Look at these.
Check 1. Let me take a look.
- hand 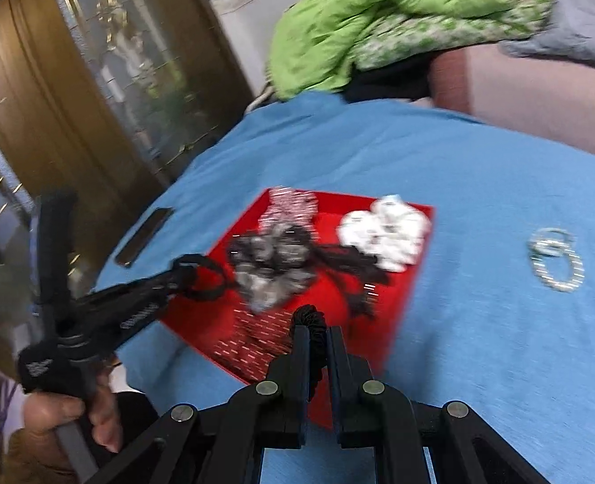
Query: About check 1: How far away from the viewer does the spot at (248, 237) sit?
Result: About 26.1 cm
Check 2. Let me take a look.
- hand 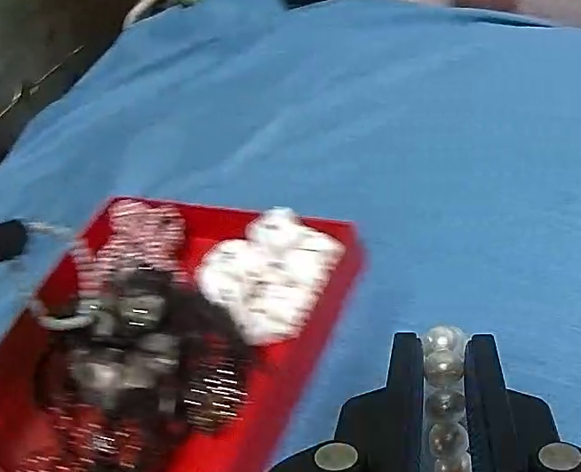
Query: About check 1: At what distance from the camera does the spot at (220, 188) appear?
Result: About 51.9 cm
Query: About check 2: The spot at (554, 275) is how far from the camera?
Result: About 28.7 cm
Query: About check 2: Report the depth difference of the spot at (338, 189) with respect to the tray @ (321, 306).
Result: About 10.8 cm
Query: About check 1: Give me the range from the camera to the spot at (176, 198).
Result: About 57.3 cm
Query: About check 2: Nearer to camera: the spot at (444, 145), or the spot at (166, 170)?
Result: The spot at (444, 145)
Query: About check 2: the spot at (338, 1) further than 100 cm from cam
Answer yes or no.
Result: No
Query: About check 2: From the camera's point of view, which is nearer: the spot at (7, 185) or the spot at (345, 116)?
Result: The spot at (345, 116)
